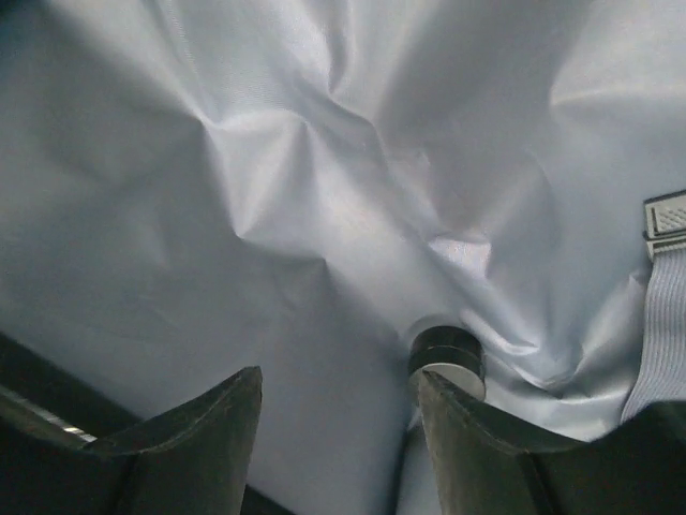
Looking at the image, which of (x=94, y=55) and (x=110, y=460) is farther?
(x=94, y=55)

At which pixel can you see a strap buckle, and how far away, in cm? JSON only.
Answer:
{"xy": [667, 215], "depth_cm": 19.7}

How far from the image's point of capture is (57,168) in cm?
14.8

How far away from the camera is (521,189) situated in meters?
0.19

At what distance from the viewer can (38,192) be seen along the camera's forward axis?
5.76 inches

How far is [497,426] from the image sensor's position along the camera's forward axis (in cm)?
8.2

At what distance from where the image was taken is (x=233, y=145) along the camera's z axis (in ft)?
0.65

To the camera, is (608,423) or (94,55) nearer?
(94,55)

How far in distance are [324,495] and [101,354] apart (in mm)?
128

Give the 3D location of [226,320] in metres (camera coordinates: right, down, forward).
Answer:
(-0.053, 0.028, 0.189)

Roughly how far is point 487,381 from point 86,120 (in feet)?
0.83

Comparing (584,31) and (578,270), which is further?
(578,270)

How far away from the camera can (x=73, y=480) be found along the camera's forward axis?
0.155 feet

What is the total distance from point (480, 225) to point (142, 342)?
163mm

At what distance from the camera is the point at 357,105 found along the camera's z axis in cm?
18.3

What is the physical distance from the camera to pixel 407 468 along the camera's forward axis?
24.6cm

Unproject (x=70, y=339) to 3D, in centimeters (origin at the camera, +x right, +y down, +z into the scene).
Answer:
(-10.2, 3.1, 15.5)

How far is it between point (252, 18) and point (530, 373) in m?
0.24
